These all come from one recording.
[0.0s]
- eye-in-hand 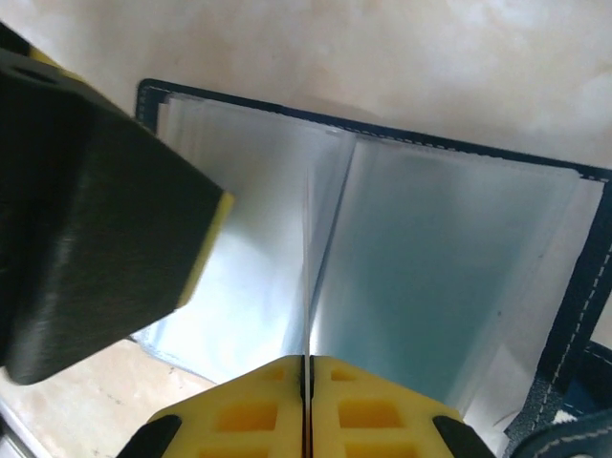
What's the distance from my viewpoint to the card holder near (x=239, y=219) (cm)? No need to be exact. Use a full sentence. The camera's distance to the card holder near (x=239, y=219) comes out to 14 centimeters.
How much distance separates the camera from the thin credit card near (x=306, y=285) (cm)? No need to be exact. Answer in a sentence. From the look of it, the thin credit card near (x=306, y=285) is 13 centimeters from the camera.
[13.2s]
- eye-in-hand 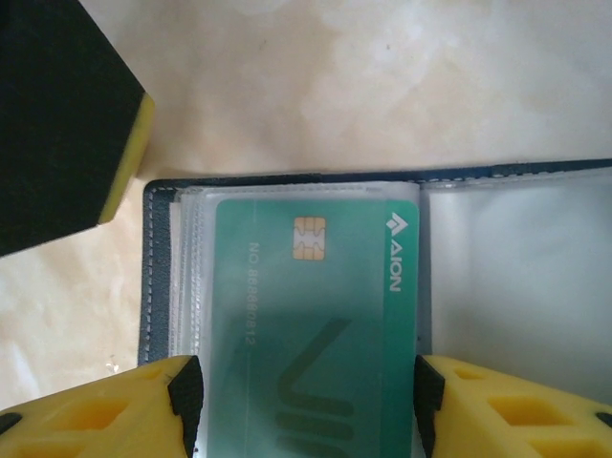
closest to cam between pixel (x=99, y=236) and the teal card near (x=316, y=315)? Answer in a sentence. Between pixel (x=99, y=236) and the teal card near (x=316, y=315), the one closer to the camera is the teal card near (x=316, y=315).
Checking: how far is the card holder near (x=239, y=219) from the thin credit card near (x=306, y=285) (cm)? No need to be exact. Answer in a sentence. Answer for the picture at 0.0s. The straight-line distance between the card holder near (x=239, y=219) and the thin credit card near (x=306, y=285) is 3 centimeters.
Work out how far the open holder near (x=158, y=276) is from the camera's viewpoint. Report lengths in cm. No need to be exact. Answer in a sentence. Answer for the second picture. The z-distance from the camera to the open holder near (x=158, y=276) is 12 centimeters.
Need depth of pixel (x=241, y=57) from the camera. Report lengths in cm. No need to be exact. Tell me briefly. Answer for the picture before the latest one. Pixel (x=241, y=57) appears at a camera distance of 13 centimeters.
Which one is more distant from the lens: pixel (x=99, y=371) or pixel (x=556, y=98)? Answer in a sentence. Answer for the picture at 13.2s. As for pixel (x=99, y=371) and pixel (x=556, y=98), the farther away is pixel (x=99, y=371).
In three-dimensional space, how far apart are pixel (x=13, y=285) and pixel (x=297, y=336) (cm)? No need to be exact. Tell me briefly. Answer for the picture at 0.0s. The Euclidean distance from pixel (x=13, y=285) to pixel (x=297, y=336) measures 9 centimeters.
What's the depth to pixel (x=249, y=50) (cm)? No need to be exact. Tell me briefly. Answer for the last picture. Measured from the camera, pixel (x=249, y=50) is 12 centimeters away.
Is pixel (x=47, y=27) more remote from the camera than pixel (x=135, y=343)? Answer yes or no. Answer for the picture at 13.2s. no
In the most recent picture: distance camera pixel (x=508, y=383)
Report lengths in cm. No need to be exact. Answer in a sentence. Relative to the camera, pixel (x=508, y=383) sits at a depth of 7 centimeters.
